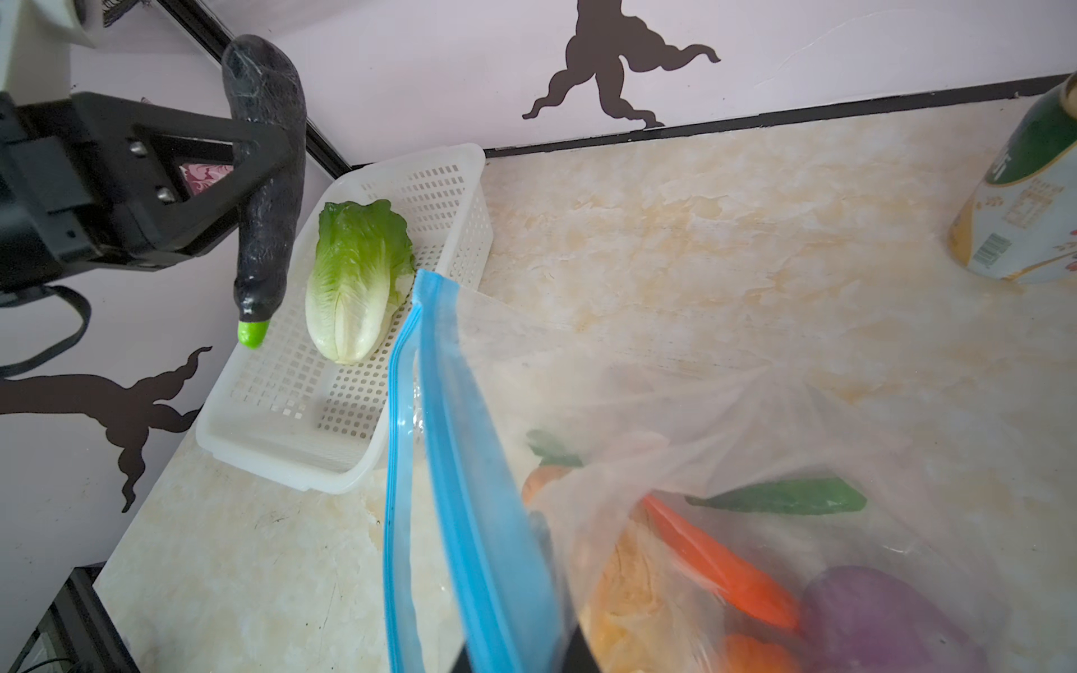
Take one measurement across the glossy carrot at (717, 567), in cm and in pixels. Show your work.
Actual span ≈ 2.5 cm
Edges: (704, 586), (729, 550)
Span in the image = √((729 - 704)² + (586 - 550)²) = 44 px
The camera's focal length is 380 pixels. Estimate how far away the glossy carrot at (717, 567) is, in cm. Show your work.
Distance from the camera = focal length × actual span / span in the image = 380 × 2.5 / 44 = 21.6 cm
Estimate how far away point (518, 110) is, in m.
0.549
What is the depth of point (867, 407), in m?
0.257
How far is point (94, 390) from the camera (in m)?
0.546
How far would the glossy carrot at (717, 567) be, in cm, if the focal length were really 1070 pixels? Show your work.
Distance from the camera = focal length × actual span / span in the image = 1070 × 2.5 / 44 = 60.8 cm
